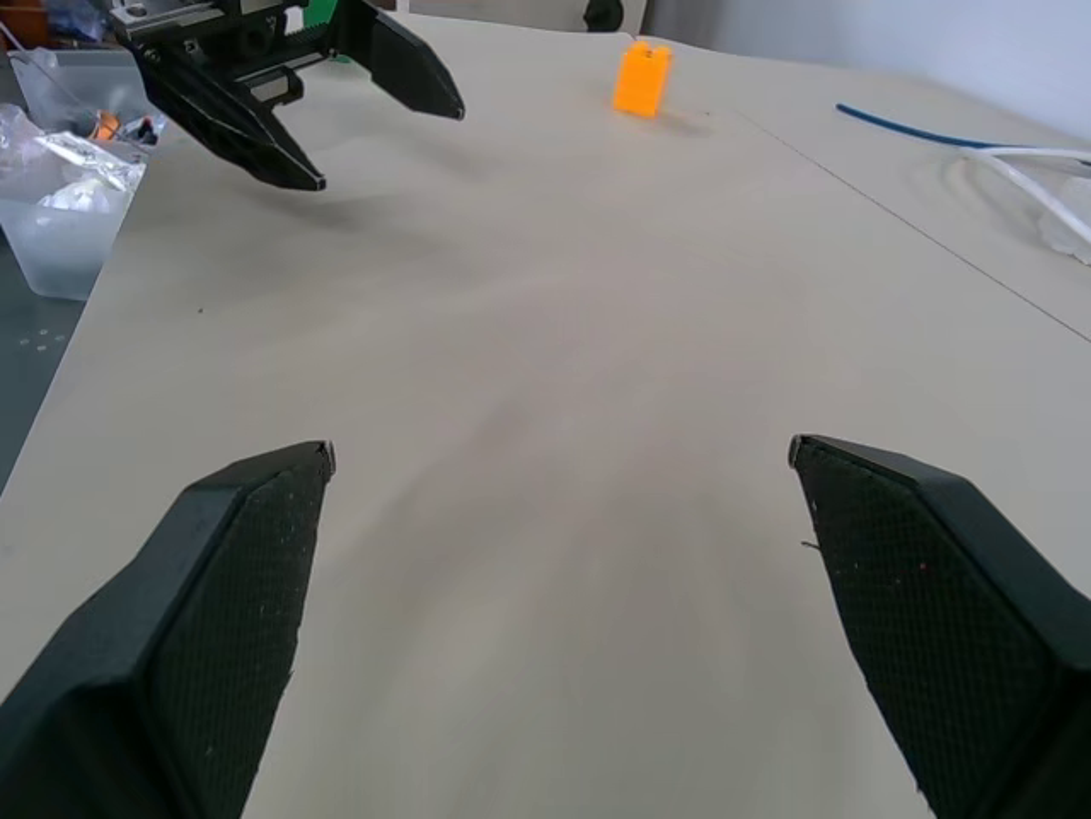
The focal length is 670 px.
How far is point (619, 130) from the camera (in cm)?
44.4
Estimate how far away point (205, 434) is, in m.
0.179
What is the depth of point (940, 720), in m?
0.068
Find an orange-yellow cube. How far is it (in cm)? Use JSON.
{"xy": [643, 81], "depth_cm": 47.1}
